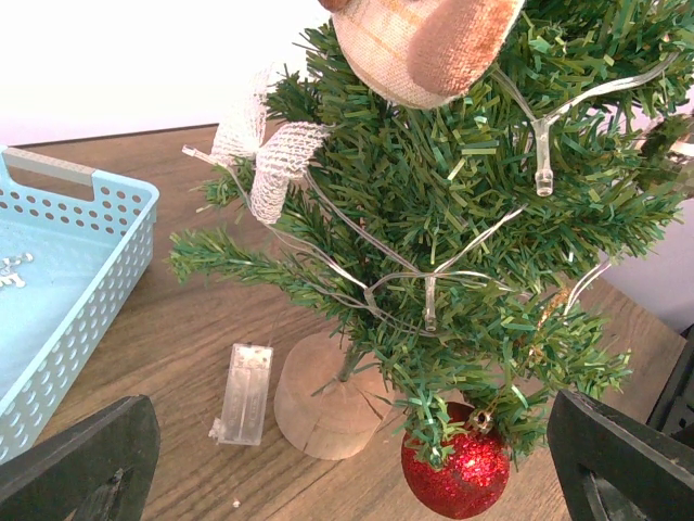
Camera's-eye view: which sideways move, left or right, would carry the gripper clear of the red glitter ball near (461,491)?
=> Left
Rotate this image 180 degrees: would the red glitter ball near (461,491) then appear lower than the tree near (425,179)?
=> No
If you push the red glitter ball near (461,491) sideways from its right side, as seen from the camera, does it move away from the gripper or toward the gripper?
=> Toward the gripper
